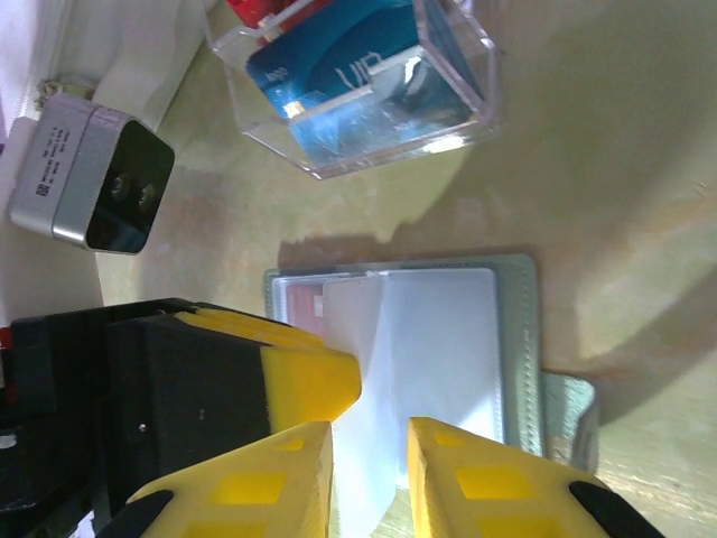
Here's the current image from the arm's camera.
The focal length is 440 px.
Measured along the approach axis, the fingertips are short of the blue-teal card at (347,77) by 0.11 meters.
Centering the claw on the blue-teal card at (347,77) means moving it 0.01 meters left and 0.07 meters up.
